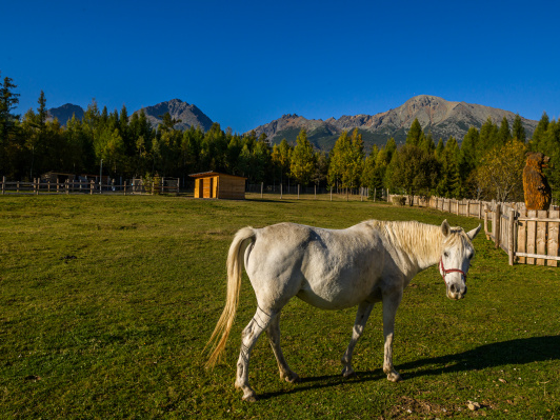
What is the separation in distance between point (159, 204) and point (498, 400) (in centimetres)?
2613

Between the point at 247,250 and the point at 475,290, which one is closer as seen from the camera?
the point at 247,250

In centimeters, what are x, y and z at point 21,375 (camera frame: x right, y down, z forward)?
(-324, 207, 435)

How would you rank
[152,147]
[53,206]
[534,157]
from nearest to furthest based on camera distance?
[534,157], [53,206], [152,147]

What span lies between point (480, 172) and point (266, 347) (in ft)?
143

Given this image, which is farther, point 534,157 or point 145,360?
point 534,157

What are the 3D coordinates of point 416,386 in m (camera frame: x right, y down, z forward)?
(1.71, 2.21, 4.25)

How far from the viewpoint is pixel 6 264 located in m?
10.1

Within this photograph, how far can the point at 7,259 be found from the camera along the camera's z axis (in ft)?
35.0

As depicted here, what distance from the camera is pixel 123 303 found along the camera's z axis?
7.38 m

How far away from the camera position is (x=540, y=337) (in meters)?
5.74

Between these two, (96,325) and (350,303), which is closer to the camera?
(350,303)

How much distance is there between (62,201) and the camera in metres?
25.0

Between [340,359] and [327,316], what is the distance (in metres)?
1.92

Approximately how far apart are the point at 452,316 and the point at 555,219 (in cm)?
721

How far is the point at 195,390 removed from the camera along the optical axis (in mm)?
4133

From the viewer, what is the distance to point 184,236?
624 inches

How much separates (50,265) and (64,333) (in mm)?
5575

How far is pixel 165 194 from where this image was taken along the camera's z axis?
41.7 m

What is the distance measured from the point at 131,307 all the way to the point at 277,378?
4.05 meters

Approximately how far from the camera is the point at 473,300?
26.3 feet

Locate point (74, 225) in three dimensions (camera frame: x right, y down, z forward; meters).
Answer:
(-10.31, 0.79, 17.34)

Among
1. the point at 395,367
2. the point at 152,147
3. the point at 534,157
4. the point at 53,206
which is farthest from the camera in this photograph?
the point at 152,147
